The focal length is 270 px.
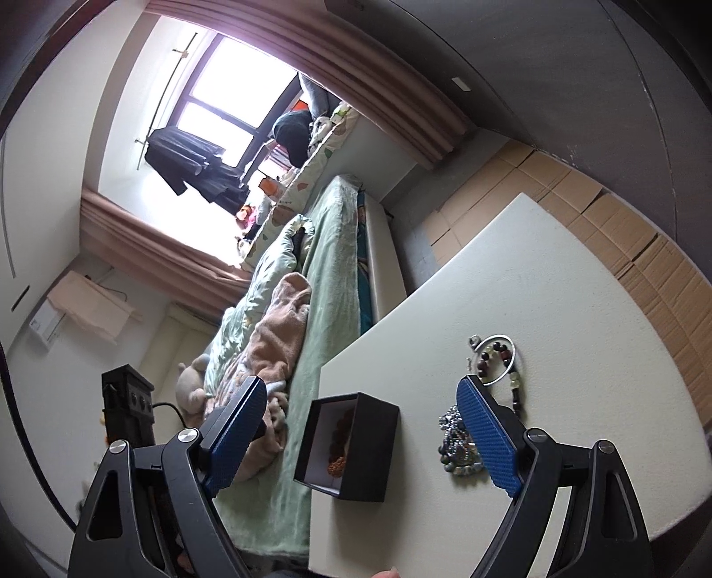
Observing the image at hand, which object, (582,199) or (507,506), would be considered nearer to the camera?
(507,506)

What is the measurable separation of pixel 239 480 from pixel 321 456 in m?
0.41

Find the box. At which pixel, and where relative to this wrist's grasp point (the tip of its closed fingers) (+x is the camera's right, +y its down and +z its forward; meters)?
(356,449), offset (-0.005, 0.104, 0.115)

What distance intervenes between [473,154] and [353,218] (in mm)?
800

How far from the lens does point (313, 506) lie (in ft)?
1.02

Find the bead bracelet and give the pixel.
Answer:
(501, 360)

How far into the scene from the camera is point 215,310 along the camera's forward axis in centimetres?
228.1

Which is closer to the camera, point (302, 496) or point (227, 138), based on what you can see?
point (302, 496)

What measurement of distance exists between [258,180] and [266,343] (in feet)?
5.01

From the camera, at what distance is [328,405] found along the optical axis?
13.48 inches

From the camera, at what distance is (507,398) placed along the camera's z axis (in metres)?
0.20

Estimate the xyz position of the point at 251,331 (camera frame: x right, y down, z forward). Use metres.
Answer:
(-0.438, 0.099, 1.041)

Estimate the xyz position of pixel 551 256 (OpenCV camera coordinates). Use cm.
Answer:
(17.9, -4.7, 20.9)

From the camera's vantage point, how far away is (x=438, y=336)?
11.89 inches

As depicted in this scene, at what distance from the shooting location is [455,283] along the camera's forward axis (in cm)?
31.5

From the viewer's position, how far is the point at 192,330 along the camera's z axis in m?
2.32

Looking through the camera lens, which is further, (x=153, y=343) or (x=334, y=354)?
(x=153, y=343)

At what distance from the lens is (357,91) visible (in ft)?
3.73

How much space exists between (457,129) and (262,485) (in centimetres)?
182.4
